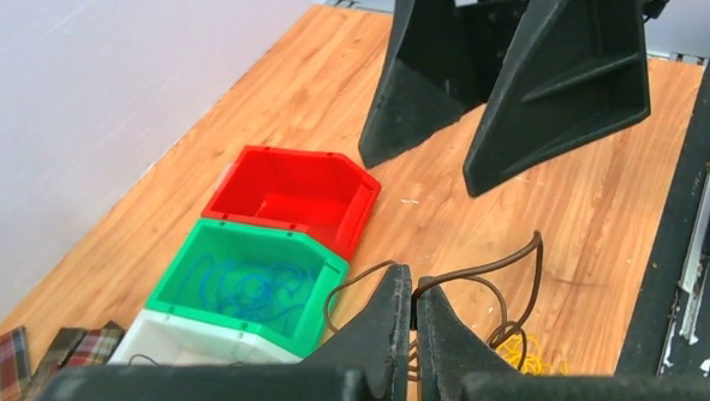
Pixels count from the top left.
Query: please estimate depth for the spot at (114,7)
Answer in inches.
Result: about 28.5 inches
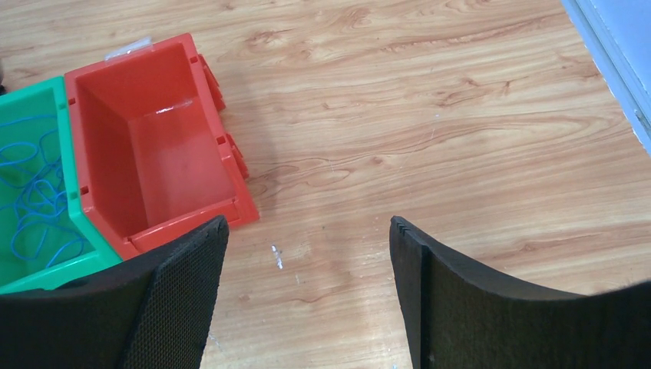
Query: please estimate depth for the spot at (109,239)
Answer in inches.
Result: about 10.4 inches
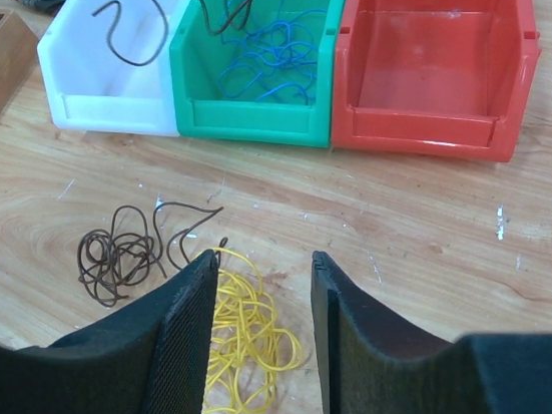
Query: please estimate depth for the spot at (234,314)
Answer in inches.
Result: about 11.3 inches
